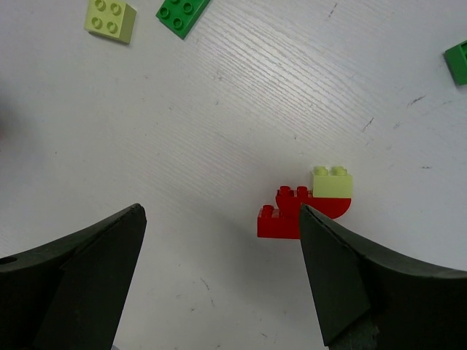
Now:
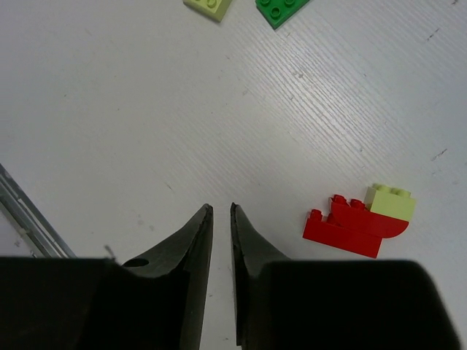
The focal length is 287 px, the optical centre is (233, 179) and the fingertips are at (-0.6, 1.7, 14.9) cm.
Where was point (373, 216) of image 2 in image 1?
[316, 201]
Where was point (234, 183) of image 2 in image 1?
[185, 198]
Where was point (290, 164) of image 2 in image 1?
[233, 167]
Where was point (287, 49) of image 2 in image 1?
[200, 56]
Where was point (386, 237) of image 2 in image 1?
[333, 218]
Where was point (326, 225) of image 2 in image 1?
[276, 220]
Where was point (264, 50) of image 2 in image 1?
[179, 62]
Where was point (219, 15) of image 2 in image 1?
[125, 38]
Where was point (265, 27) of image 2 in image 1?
[174, 39]
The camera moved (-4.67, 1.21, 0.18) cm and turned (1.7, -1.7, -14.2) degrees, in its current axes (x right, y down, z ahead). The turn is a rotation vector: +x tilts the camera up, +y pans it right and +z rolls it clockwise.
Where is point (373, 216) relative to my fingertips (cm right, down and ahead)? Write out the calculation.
Match in image 1: (316, 201)
Lens distortion: small
With the camera's turn undone = (316, 201) rotated by (-1.7, 1.7, 14.2) degrees = (316, 231)
Parallax in x = 316 − 373 = -57 px
Pixels from centre = 316 − 233 = 83 px
Depth = (focal length × move right − pixels from centre × move ahead) ÷ parallax = (287 × (-4.67) − 83 × 0.18) ÷ (-57) = (-1340.29 − 14.94) ÷ (-57) = -1355.23 ÷ (-57) = 23.8 cm
Right of the camera = (x − centre x) × depth ÷ focal length = (373 − 233) × 23.8 ÷ 287 = 11.6 cm
Down from the camera = (y − centre y) × depth ÷ focal length = (216 − 179) × 23.8 ÷ 287 = 3.1 cm
Offset = (right, down, depth) − fingertips = (11.6, 3.1, 23.8) − (-0.6, 1.7, 14.9) = (12.2, 1.4, 8.9) cm
Would closing now pinch that exact spot? no
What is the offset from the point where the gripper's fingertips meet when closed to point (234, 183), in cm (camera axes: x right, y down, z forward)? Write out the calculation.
Match in image 1: (185, 198)
Lens distortion: small
With the camera's turn undone = (185, 198) rotated by (-1.7, 1.7, 14.2) degrees = (189, 195)
Parallax in x = 189 − 234 = -45 px
Pixels from centre = 189 − 233 = -44 px
Depth = (focal length × move right − pixels from centre × move ahead) ÷ parallax = (287 × (-4.67) − (-44) × 0.18) ÷ (-45) = (-1340.29 − (-7.92)) ÷ (-45) = -1332.37 ÷ (-45) = 29.6 cm
Right of the camera = (x − centre x) × depth ÷ focal length = (234 − 233) × 29.6 ÷ 287 = 0.1 cm
Down from the camera = (y − centre y) × depth ÷ focal length = (183 − 179) × 29.6 ÷ 287 = 0.4 cm
Offset = (right, down, depth) − fingertips = (0.1, 0.4, 29.6) − (-0.6, 1.7, 14.9) = (0.7, -1.3, 14.7) cm
Would closing now pinch that exact spot? no
